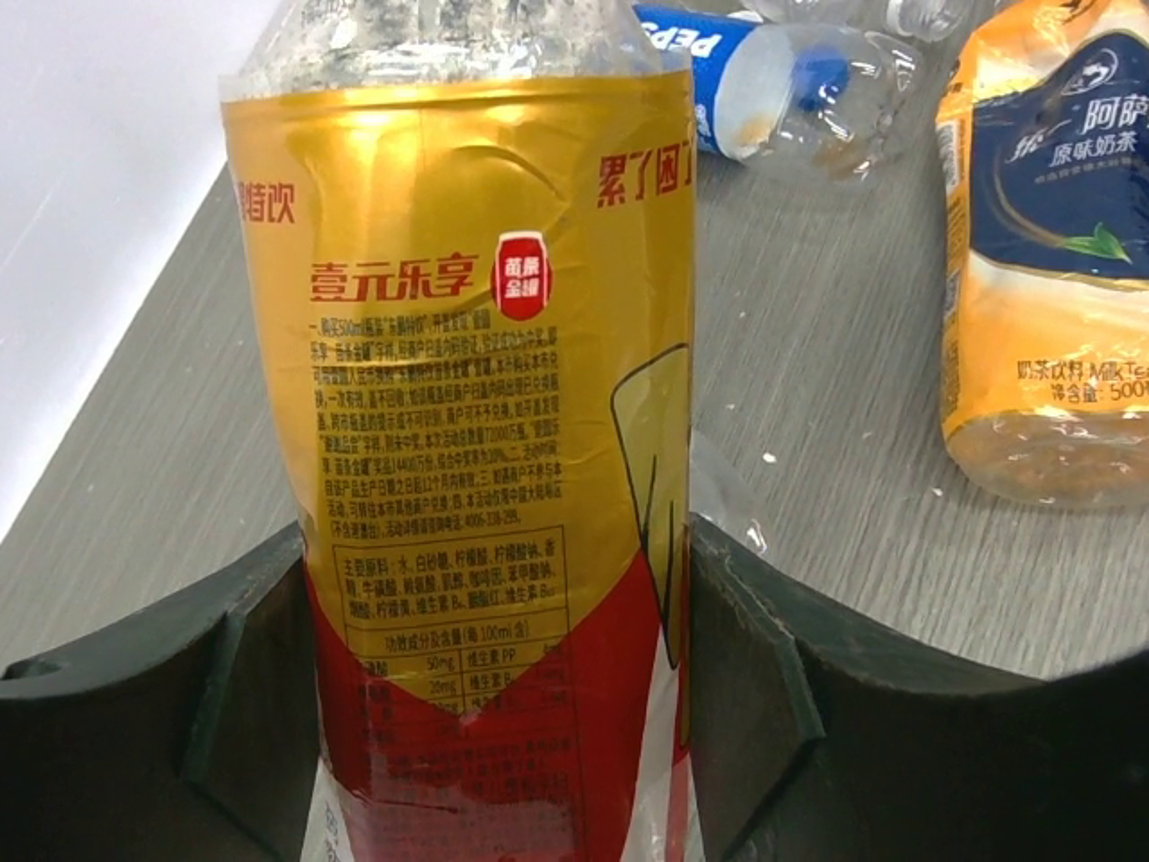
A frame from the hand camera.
To grasp the blue cap seen at (821, 70), what opening width is needed? -> 0.028 metres.
which is deeper the bottle seen at (1079, 394) or the blue cap seen at (821, 70) -> The blue cap.
Checking: how far is the bottle seen at (1079, 394) from the blue cap seen at (821, 70)? -> 0.218 metres.
